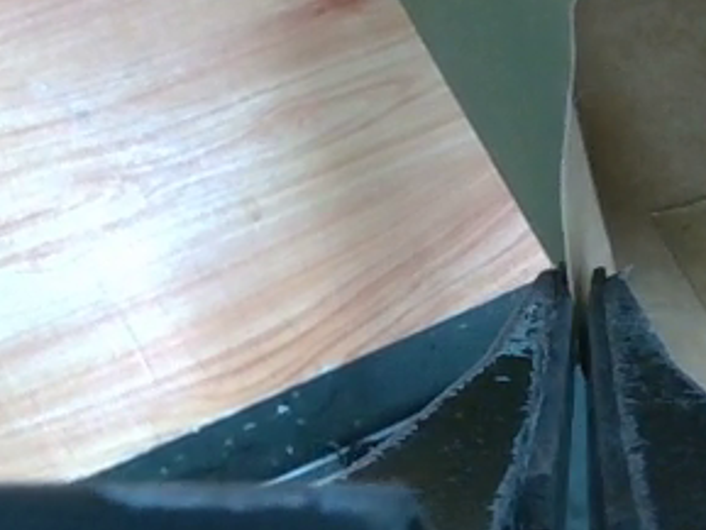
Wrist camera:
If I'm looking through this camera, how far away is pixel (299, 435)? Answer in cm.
Depth: 38.2cm.
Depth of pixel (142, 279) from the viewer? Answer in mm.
Pixel (142, 279) sits about 363mm away.
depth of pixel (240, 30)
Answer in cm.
Pixel (240, 30) sits about 34.9cm away.
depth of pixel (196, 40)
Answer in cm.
It's roughly 34.9cm from the lens.
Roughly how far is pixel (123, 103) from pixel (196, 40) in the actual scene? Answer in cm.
The distance is about 3.0cm.
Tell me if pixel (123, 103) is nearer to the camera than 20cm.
No.
